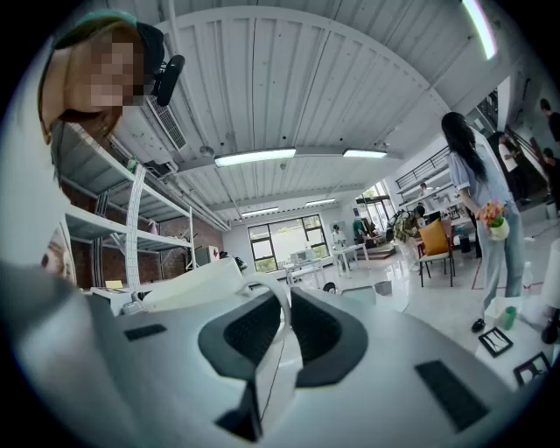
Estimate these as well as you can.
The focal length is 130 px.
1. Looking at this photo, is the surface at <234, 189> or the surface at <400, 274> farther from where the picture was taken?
surface at <234, 189>
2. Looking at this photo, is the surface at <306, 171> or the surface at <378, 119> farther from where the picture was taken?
surface at <306, 171>
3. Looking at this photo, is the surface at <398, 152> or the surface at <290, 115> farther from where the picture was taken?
surface at <398, 152>
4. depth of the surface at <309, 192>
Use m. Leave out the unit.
4.32
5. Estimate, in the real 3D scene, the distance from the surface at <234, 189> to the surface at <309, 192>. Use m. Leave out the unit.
2.38
